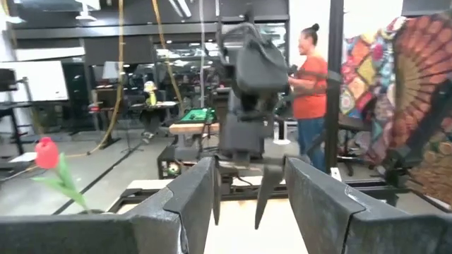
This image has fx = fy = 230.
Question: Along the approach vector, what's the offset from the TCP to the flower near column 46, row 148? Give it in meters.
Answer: Approx. 0.242 m.

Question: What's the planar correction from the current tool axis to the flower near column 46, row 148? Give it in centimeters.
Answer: Left by 31.2 cm and down by 10.2 cm.

